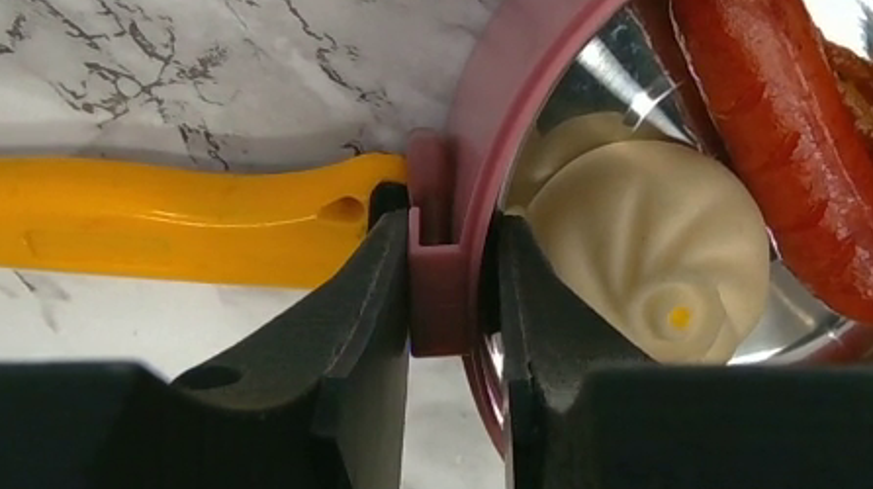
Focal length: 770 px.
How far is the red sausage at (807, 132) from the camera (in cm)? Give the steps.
Physical size: about 2.6 cm
Opposite edges: (735, 163), (851, 115)
Size in the image = sqrt((851 - 735)^2 + (163 - 115)^2) = 126 px
Depth = focal length * physical size / size in the image = 770 * 2.6 / 126 = 15.9 cm
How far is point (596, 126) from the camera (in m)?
0.178
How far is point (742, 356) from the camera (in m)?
0.206
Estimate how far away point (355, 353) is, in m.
0.083
